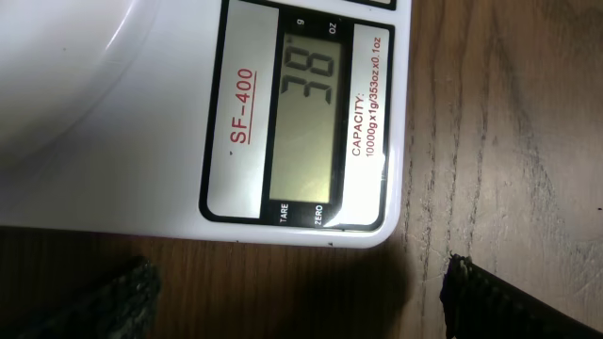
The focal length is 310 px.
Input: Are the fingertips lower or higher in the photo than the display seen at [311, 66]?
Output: Lower
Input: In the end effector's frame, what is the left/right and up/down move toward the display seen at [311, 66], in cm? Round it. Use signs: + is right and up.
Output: (+0, +6)
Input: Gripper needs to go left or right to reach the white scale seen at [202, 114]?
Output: left
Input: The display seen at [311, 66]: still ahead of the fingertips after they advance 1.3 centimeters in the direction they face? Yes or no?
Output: Yes
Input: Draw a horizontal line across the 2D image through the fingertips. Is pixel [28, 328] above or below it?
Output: Below
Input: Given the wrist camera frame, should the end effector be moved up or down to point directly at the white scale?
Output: up
